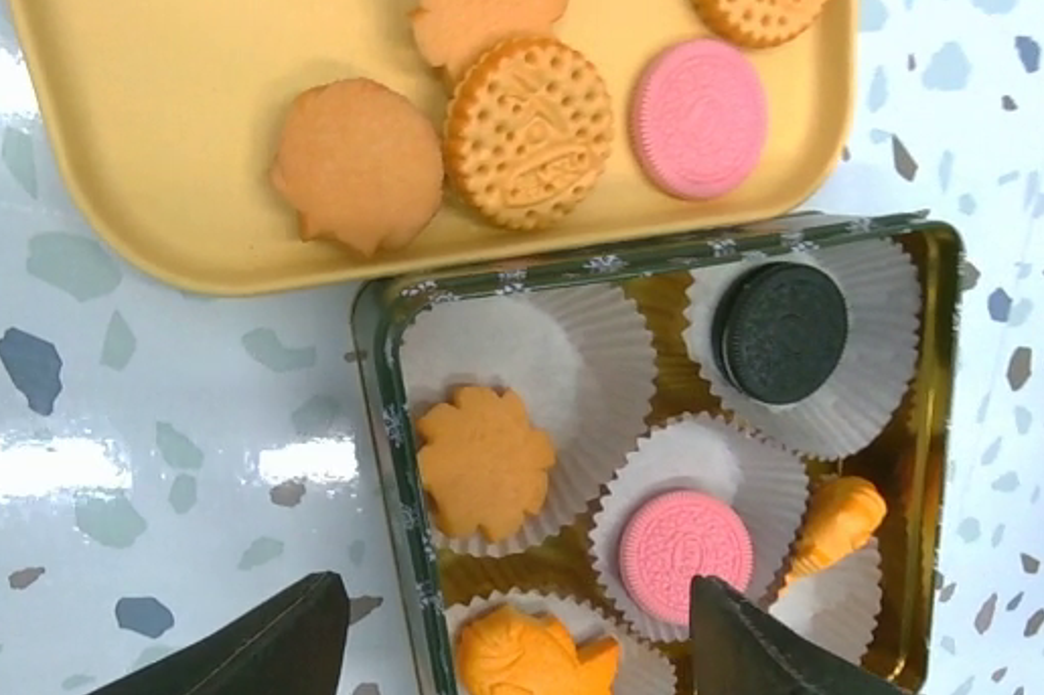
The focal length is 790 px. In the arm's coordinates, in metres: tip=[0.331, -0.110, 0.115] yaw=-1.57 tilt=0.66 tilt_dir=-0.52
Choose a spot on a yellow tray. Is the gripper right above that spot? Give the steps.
Yellow tray: pixel (169, 71)
Spot straight below the gripper: (424, 476)
Error right in the picture ≈ -0.053 m
Error up in the picture ≈ 0.100 m
Picture right, in the arm's axes = (cos(yaw), sin(yaw)) = (cos(-1.57), sin(-1.57)) = (0.001, -1.000)
Picture up, in the arm's axes = (-sin(yaw), cos(yaw)) = (1.000, 0.001)
Move = error right · picture right + error up · picture up = -0.053 · (0.001, -1.000) + 0.100 · (1.000, 0.001) = (0.100, 0.053) m
New position = tip + move = (0.331, -0.110) + (0.100, 0.053) = (0.431, -0.057) m
Length of the move = √(0.100² + 0.053²) = 0.113 m
Lined up (within 0.02 m)? 0.113 ≥ 0.02, so no
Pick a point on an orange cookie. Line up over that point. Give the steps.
Orange cookie: pixel (357, 163)
Spot straight below the gripper: (424, 476)
Error right in the picture ≈ -0.013 m
Error up in the picture ≈ 0.080 m
Picture right, in the arm's axes = (cos(yaw), sin(yaw)) = (cos(-1.57), sin(-1.57)) = (0.001, -1.000)
Picture up, in the arm's axes = (-sin(yaw), cos(yaw)) = (1.000, 0.001)
Move = error right · picture right + error up · picture up = -0.013 · (0.001, -1.000) + 0.080 · (1.000, 0.001) = (0.080, 0.013) m
New position = tip + move = (0.331, -0.110) + (0.080, 0.013) = (0.411, -0.097) m
Length of the move = √(0.080² + 0.013²) = 0.081 m
Already lined up (within 0.02 m)? 0.081 ≥ 0.02, so no
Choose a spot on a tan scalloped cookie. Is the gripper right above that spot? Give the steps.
Tan scalloped cookie: pixel (751, 5)
Spot straight below the gripper: (424, 476)
Error right in the picture ≈ 0.100 m
Error up in the picture ≈ 0.127 m
Picture right, in the arm's axes = (cos(yaw), sin(yaw)) = (cos(-1.57), sin(-1.57)) = (0.001, -1.000)
Picture up, in the arm's axes = (-sin(yaw), cos(yaw)) = (1.000, 0.001)
Move = error right · picture right + error up · picture up = 0.100 · (0.001, -1.000) + 0.127 · (1.000, 0.001) = (0.127, -0.100) m
New position = tip + move = (0.331, -0.110) + (0.127, -0.100) = (0.458, -0.210) m
Length of the move = √(0.127² + (-0.100)²) = 0.162 m
Lined up (within 0.02 m)? 0.162 ≥ 0.02, so no
